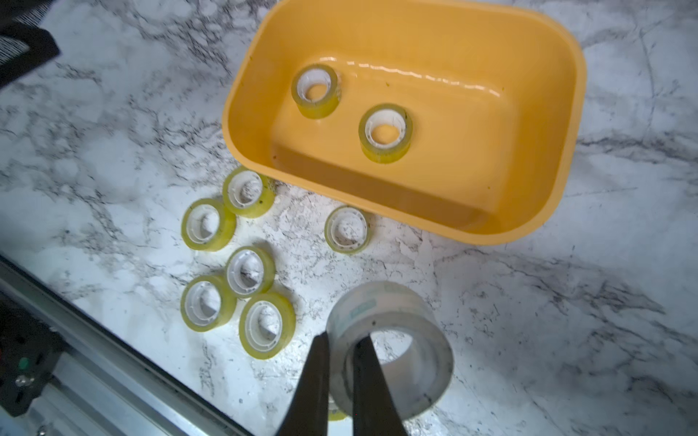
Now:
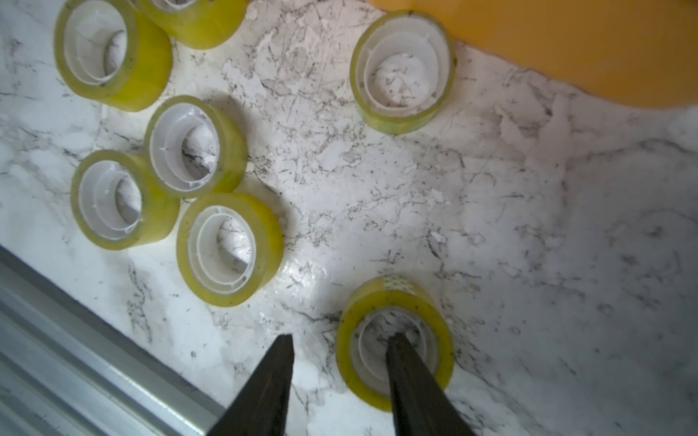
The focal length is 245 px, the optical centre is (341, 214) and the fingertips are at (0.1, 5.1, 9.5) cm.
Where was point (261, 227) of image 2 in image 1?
[285, 311]
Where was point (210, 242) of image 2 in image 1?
[255, 322]
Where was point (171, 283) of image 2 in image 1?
[229, 352]
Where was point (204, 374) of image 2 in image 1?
[247, 415]
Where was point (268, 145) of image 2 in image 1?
[286, 264]
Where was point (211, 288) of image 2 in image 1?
[256, 348]
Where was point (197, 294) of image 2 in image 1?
[249, 353]
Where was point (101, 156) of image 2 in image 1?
[200, 278]
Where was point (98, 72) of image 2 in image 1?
[199, 235]
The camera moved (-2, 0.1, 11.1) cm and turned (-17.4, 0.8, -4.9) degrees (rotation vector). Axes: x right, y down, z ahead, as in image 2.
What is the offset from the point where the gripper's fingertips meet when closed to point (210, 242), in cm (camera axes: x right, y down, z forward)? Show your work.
Same point in image 1: (255, 322)
Lens distortion: small
Without the rotation = (255, 322) rotated by (17.4, -0.8, 4.9) degrees = (253, 235)
Disparity in x = 253 - 210 = 43 px
Pixels from centre = 253 - 341 = -88 px
Depth = (focal length * move right - pixels from centre * move ahead) / disparity = (245 * (-2) - (-88) * 11.1) / 43 = (-490 - (-976.8)) / 43 = 486.8 / 43 = 11.3 cm
Right of the camera = (x - centre x) * depth / focal length = (210 - 341) * 11.3 / 245 = -6.0 cm
Down from the camera = (y - centre y) * depth / focal length = (242 - 214) * 11.3 / 245 = 1.3 cm
From the fingertips = (right, down, depth) - fingertips = (-6.0, 1.3, 11.3) - (0.1, 5.1, 9.5) = (-6.1, -3.8, 1.8) cm
Would closing now pinch that exact spot? no
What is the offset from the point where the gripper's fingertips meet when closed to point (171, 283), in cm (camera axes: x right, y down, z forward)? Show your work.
Same point in image 1: (229, 352)
Lens distortion: small
Without the rotation = (229, 352) rotated by (17.4, -0.8, 4.9) degrees = (230, 258)
Disparity in x = 230 - 171 = 59 px
Pixels from centre = 230 - 341 = -111 px
Depth = (focal length * move right - pixels from centre * move ahead) / disparity = (245 * (-2) - (-111) * 11.1) / 59 = (-490 - (-1232.1)) / 59 = 742.1 / 59 = 12.6 cm
Right of the camera ≈ -8.8 cm
Down from the camera ≈ 3.3 cm
From the fingertips = (right, down, depth) - fingertips = (-8.8, 3.3, 12.6) - (0.1, 5.1, 9.5) = (-8.9, -1.8, 3.1) cm
Would closing now pinch that exact spot? no
